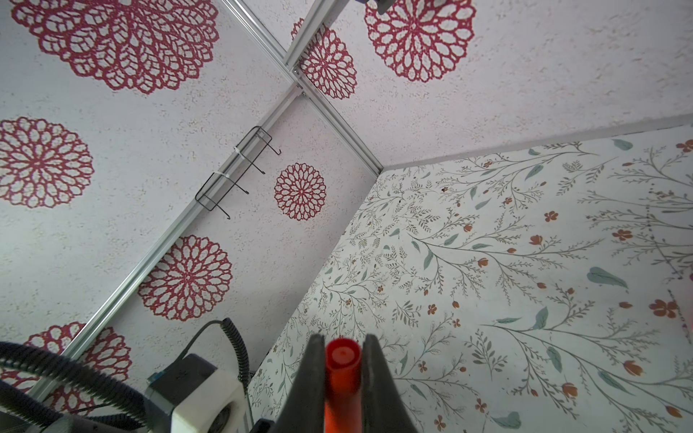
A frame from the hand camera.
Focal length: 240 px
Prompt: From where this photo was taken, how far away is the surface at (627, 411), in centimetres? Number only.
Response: 20.5

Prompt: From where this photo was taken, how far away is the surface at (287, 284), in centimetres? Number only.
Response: 75.7

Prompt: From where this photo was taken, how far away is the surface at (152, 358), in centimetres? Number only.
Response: 59.9

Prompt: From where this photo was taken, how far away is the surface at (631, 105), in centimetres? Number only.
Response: 34.9

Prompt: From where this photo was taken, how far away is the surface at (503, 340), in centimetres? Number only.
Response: 29.7

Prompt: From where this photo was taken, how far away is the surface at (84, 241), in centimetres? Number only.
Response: 53.1

